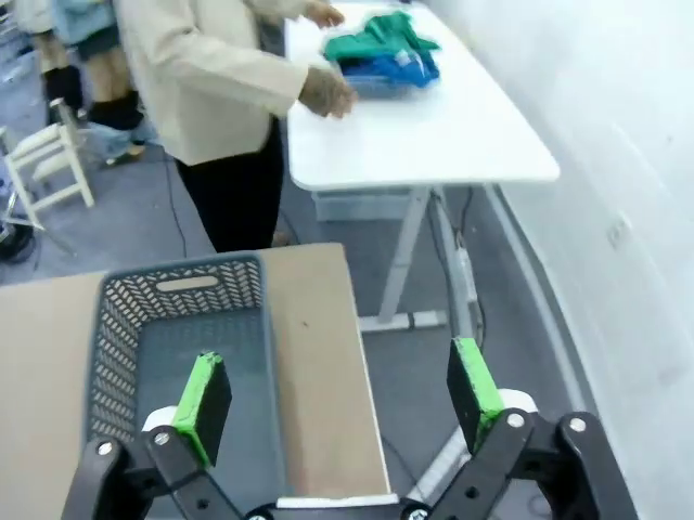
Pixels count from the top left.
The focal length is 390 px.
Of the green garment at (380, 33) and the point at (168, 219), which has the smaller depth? the green garment at (380, 33)
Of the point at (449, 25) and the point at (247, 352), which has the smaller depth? the point at (247, 352)
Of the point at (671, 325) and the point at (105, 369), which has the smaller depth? the point at (105, 369)
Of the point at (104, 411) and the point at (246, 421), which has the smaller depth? the point at (104, 411)
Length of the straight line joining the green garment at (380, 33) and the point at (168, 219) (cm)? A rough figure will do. about 144 centimeters
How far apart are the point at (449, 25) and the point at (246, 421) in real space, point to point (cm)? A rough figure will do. about 264 centimeters
